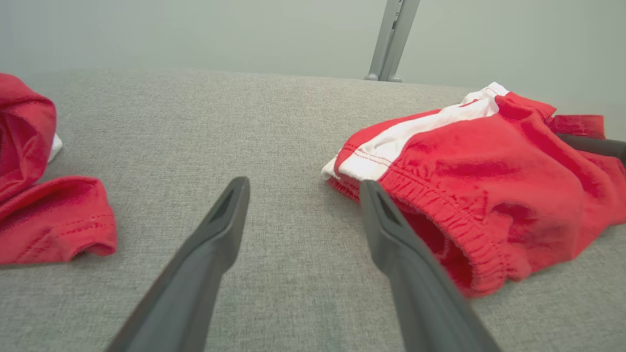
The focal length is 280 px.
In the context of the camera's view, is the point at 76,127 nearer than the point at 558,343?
No

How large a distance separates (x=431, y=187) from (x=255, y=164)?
0.390 feet

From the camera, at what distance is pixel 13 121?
0.129 metres

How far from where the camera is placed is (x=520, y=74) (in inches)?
31.84

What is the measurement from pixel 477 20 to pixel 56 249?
0.888 m

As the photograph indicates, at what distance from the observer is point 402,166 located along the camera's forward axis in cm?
15.3

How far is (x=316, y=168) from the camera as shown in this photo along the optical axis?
0.209 metres

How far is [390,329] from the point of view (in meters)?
0.135

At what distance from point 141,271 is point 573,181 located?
238 mm

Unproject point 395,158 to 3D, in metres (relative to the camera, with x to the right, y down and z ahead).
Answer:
(0.046, -0.010, 0.157)

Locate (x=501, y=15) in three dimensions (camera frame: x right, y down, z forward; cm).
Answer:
(46.7, -39.8, 69.4)

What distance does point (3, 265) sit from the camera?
4.98 inches

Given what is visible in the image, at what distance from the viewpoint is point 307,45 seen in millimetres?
682

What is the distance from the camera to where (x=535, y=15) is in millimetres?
701

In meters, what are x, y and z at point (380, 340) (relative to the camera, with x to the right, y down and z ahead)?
(0.032, 0.077, 0.132)

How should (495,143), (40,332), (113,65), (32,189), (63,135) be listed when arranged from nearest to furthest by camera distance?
1. (40,332)
2. (32,189)
3. (495,143)
4. (63,135)
5. (113,65)

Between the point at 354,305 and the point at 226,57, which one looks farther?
the point at 226,57

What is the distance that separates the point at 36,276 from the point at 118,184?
0.218 ft

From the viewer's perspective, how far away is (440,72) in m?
0.778

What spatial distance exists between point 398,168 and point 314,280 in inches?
2.93

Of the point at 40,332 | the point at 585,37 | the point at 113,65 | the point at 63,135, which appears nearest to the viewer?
the point at 40,332

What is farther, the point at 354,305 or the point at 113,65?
the point at 113,65

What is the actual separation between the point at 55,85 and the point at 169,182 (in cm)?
22.1
